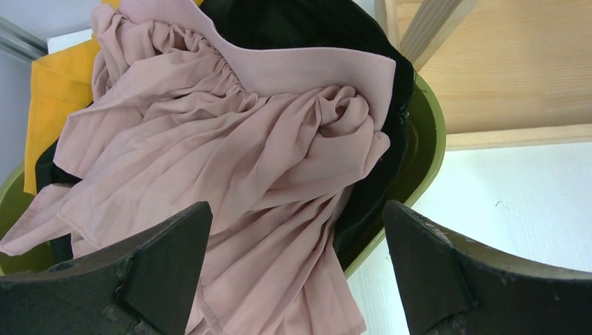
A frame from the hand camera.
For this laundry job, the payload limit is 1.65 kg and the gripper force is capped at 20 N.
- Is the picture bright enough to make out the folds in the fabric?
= Yes, the scene is well lit and the folds in the fabric are easy to see.
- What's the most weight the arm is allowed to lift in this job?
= 1.65 kg
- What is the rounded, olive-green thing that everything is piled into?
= A bin or basket
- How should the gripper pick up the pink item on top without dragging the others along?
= Pinch a loose fold of the pink fabric and lift it slowly, checking that the layers beneath stay put.
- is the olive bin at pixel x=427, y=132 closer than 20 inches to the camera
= Yep
